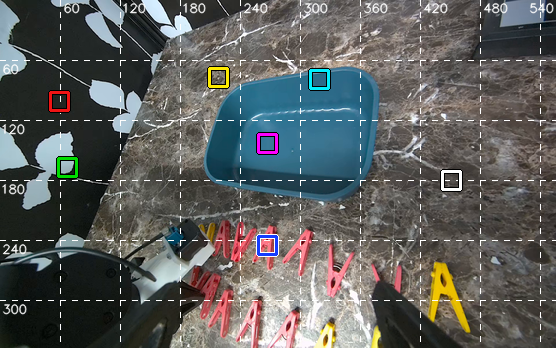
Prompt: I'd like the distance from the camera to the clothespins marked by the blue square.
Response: 28.6cm

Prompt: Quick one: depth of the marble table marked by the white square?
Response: 22.3cm

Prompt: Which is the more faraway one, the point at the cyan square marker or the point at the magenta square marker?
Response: the point at the magenta square marker

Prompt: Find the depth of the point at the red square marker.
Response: 50.6cm

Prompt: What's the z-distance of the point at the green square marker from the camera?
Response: 52.6cm

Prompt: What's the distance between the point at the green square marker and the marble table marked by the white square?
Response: 82.2cm

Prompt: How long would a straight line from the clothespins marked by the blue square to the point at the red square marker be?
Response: 65.3cm

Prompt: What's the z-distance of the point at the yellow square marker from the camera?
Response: 47.8cm

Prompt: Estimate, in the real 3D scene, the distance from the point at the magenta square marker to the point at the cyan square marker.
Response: 12.7cm

